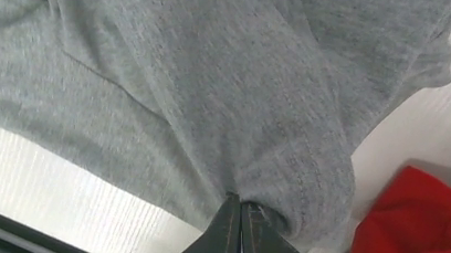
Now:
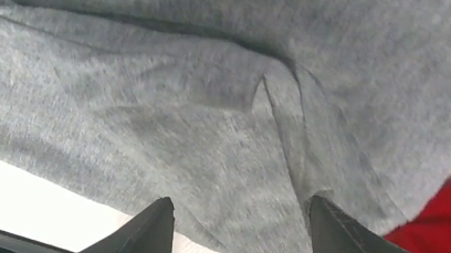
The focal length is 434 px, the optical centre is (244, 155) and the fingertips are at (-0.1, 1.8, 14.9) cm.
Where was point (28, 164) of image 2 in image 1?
[73, 155]
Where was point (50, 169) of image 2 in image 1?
[88, 159]
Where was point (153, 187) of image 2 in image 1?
[161, 171]
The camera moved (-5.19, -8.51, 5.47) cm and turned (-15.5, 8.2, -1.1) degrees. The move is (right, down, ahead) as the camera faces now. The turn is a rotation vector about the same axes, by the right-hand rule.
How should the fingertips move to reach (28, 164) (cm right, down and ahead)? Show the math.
In image 1: (73, 155)
Lens distortion: small
Corrected for the turn = (73, 155) rotated by (15.5, -8.2, 1.1) degrees = (-12, 26)
Shift in y = 26 - 164 = -138 px
Pixels from centre = 26 - 155 = -129 px
Depth = (focal length * move down - pixels from centre * move ahead) / shift = (434 * (-8.51) - (-129) * 5.47) / (-138) = (-3693.34 - (-705.63)) / (-138) = -2987.71 / (-138) = 21.7 cm
Right of the camera ~ -11.0 cm
Down from the camera ~ 0.4 cm
From the fingertips = (right, down, depth) - fingertips = (-11.0, 0.4, 21.7) - (-0.1, 1.8, 14.9) = (-10.9, -1.4, 6.8) cm
Between the fingers? no
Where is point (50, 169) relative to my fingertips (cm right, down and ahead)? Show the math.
In image 1: (88, 159)
Lens distortion: small
Corrected for the turn = (88, 159) rotated by (15.5, -8.2, 1.1) degrees = (7, 31)
Shift in y = 31 - 169 = -138 px
Pixels from centre = 31 - 155 = -124 px
Depth = (focal length * move down - pixels from centre * move ahead) / shift = (434 * (-8.51) - (-124) * 5.47) / (-138) = (-3693.34 - (-678.28)) / (-138) = -3015.06 / (-138) = 21.8 cm
Right of the camera ~ -9.9 cm
Down from the camera ~ 0.7 cm
From the fingertips = (right, down, depth) - fingertips = (-9.9, 0.7, 21.8) - (-0.1, 1.8, 14.9) = (-9.8, -1.1, 6.9) cm
Between the fingers? no
